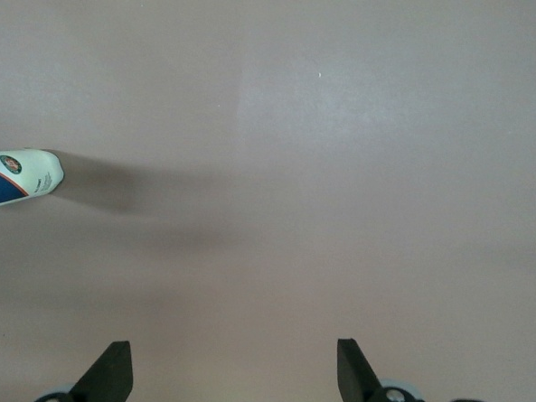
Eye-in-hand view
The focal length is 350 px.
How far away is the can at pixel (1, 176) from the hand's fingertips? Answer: 41.7 centimeters away.
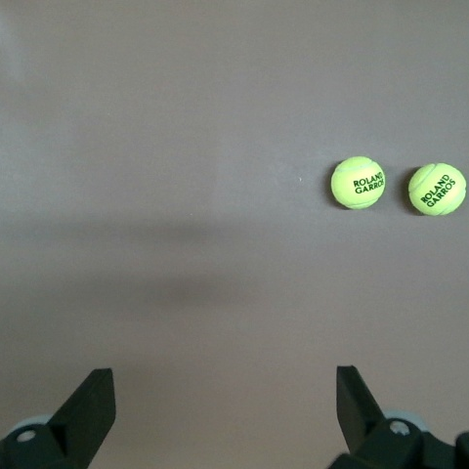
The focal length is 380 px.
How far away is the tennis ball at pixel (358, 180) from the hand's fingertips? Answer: 36.2 centimeters away.
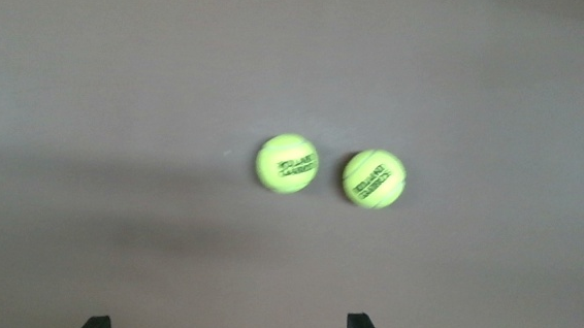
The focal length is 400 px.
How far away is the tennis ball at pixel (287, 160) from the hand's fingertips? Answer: 28.9 centimeters away.
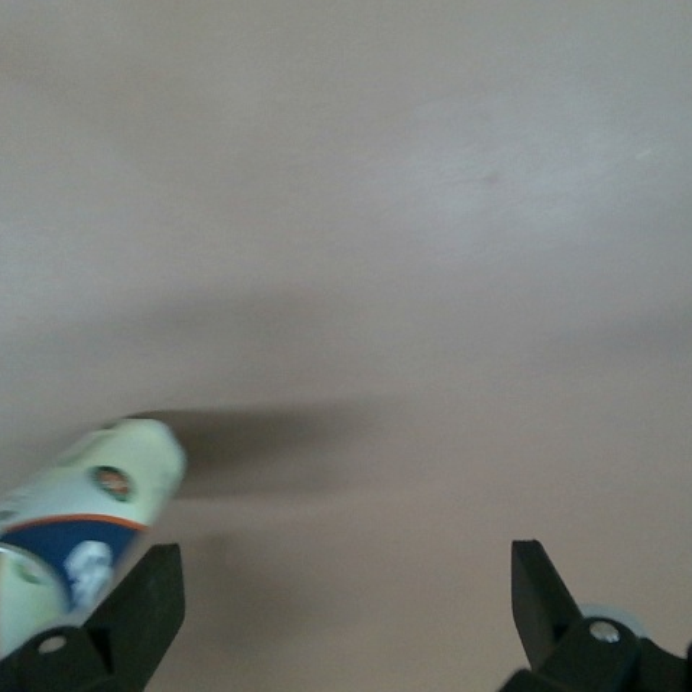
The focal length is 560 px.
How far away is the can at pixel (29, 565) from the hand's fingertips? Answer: 18.1 centimeters away.
